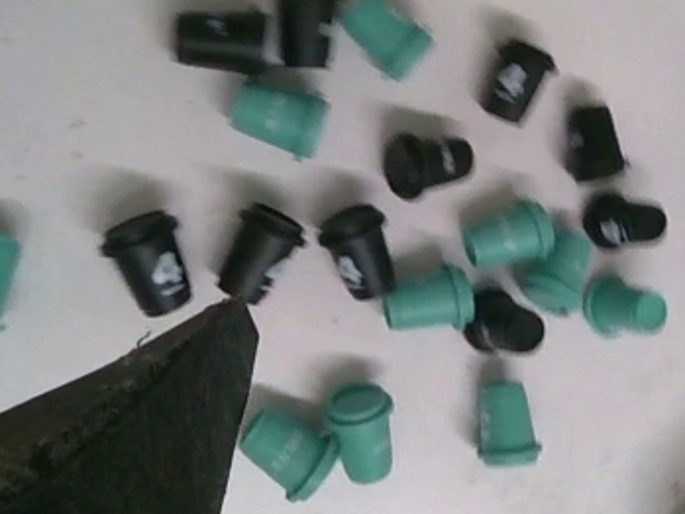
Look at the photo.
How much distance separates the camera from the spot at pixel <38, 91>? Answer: About 36.6cm
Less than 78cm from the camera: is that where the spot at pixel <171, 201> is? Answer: Yes
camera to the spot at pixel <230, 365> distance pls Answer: About 14.1cm
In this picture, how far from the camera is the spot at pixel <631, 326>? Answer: About 43.4cm
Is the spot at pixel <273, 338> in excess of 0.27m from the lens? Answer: Yes
